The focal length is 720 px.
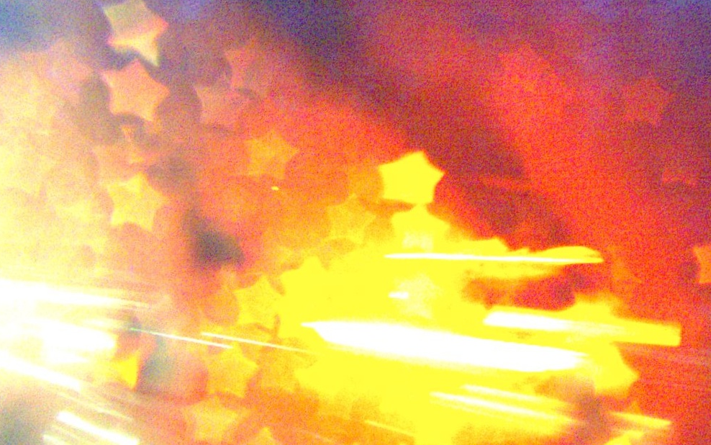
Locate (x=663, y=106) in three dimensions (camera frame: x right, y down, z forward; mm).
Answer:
(9820, -3598, 21665)

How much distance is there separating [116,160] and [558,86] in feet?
121

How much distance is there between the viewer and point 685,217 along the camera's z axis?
22347 millimetres

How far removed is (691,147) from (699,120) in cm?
177

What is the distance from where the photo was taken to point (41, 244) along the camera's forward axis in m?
58.1

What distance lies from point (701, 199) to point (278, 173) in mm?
23374

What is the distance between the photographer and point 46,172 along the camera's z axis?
55.6 m

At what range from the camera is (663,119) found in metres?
21.6

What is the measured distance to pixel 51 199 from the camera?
55.0 metres

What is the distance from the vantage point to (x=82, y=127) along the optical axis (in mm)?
53060

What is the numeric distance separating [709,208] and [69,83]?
155 feet

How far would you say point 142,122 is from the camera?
57.3m

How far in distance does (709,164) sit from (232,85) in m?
25.9

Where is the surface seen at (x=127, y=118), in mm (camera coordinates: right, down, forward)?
(-16226, -7355, 55325)

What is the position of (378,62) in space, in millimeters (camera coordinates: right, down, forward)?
(81, -501, 2325)

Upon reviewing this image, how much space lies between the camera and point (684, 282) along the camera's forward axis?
935 inches

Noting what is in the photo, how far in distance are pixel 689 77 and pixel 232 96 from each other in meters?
26.6

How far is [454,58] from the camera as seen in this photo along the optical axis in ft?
7.23
